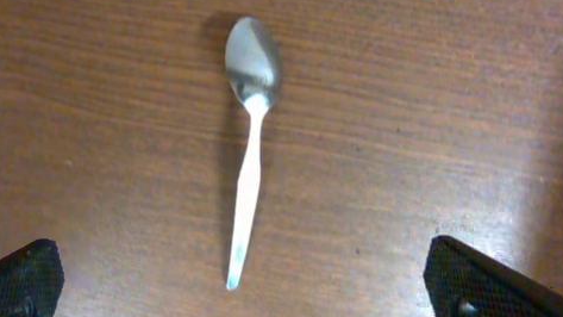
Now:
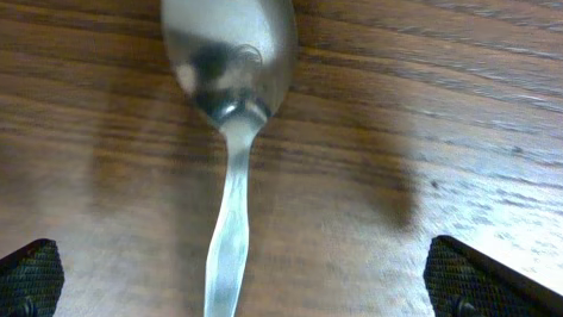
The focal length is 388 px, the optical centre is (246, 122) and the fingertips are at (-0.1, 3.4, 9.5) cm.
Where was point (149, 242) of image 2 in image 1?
[201, 186]
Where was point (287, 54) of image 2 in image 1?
[278, 80]
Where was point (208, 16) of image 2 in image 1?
[244, 60]
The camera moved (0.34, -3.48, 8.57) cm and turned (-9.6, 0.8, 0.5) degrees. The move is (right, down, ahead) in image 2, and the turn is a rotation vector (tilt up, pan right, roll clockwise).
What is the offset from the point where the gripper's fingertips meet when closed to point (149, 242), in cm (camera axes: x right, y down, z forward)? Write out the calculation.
Match in image 1: (201, 186)
Lens distortion: small
With the camera's turn undone = (201, 186) rotated by (9.6, -0.8, -0.5) degrees = (196, 121)
Shift in y = 121 - 242 = -121 px
Pixels from centre = 121 - 122 = -1 px
Depth = (focal length × move down - pixels from centre × move ahead) / shift = (388 × (-3.48) - (-1) × 8.57) / (-121) = (-1350.24 - (-8.57)) / (-121) = -1341.67 / (-121) = 11.1 cm
Right of the camera = (x - centre x) × depth / focal length = (149 - 246) × 11.1 / 388 = -2.8 cm
Down from the camera = (y - centre y) × depth / focal length = (242 - 122) × 11.1 / 388 = 3.4 cm
From the fingertips = (right, down, depth) - fingertips = (-2.8, 3.4, 11.1) - (-0.1, 3.4, 9.5) = (-2.7, 0.0, 1.6) cm
Between the fingers? maybe
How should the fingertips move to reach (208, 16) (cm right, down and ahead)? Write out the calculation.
Match in image 1: (244, 60)
Lens distortion: small
With the camera's turn undone = (244, 60) rotated by (9.6, -0.8, -0.5) degrees = (238, -9)
Shift in x = 238 - 208 = 30 px
Pixels from centre = 238 - 246 = -8 px
Depth = (focal length × move right - pixels from centre × move ahead) / shift = (388 × 0.34 - (-8) × 8.57) / 30 = (131.92 - (-68.56)) / 30 = 200.48 / 30 = 6.7 cm
Right of the camera = (x - centre x) × depth / focal length = (208 - 246) × 6.7 / 388 = -0.7 cm
Down from the camera = (y - centre y) × depth / focal length = (16 - 122) × 6.7 / 388 = -1.8 cm
From the fingertips = (right, down, depth) - fingertips = (-0.7, -1.8, 6.7) - (-0.1, 3.4, 9.5) = (-0.6, -5.2, -2.8) cm
Between the fingers? no
